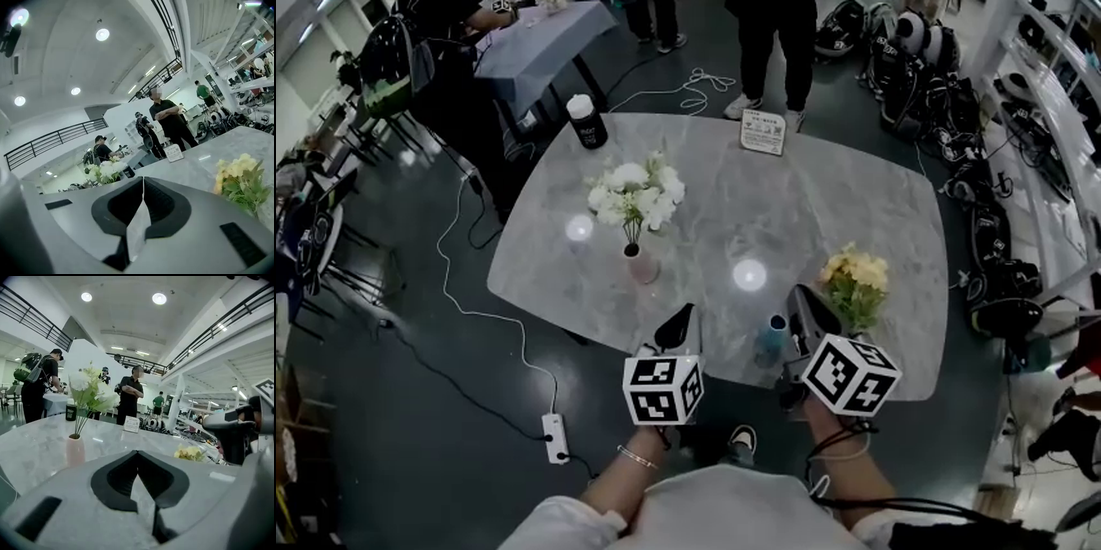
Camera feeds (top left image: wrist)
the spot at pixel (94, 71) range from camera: 11.9 ft
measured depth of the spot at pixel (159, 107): 4.3 ft
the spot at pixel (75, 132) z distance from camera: 13.0 ft
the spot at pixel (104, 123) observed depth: 17.4 ft
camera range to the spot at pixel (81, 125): 14.2 ft
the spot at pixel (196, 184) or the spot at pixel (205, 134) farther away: the spot at pixel (205, 134)
